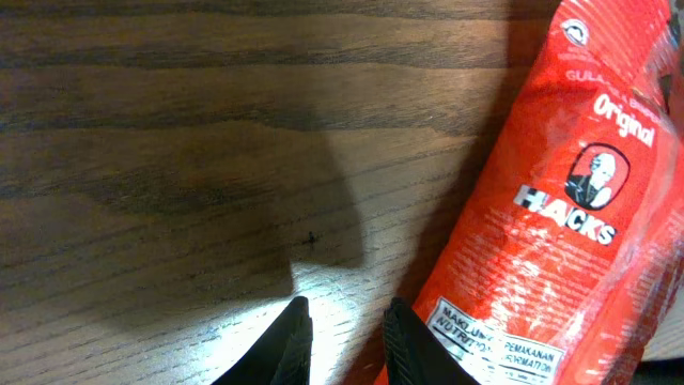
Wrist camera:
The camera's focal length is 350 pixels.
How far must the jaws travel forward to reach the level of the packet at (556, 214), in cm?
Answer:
0.9 cm
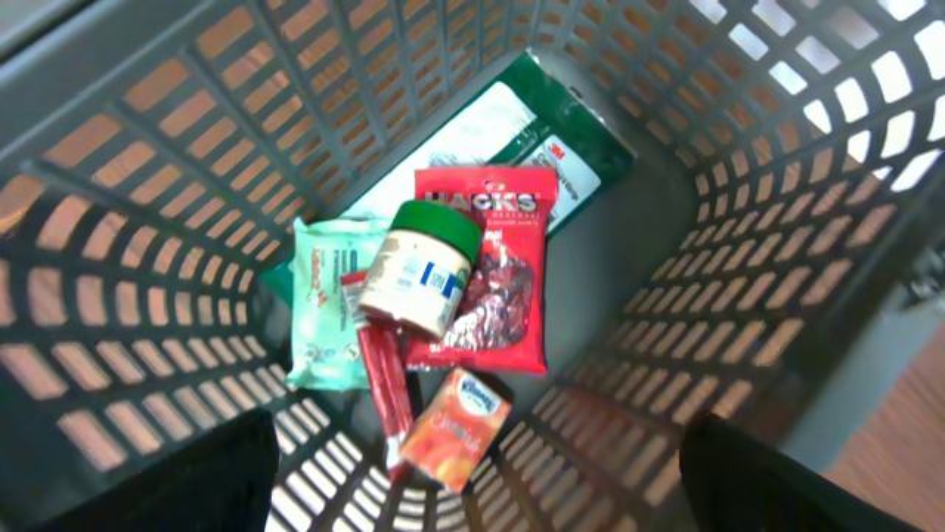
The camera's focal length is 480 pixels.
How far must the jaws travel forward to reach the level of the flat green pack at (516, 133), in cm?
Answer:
35.7 cm
